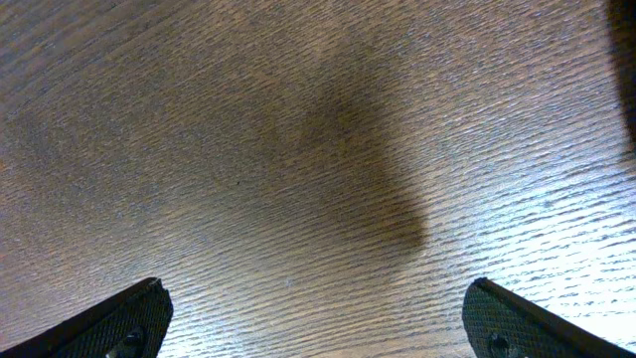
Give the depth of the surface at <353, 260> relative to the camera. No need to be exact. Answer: 124 millimetres.
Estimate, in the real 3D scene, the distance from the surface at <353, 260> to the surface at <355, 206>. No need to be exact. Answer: 21 millimetres.
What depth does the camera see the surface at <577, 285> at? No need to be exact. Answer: 112 millimetres.
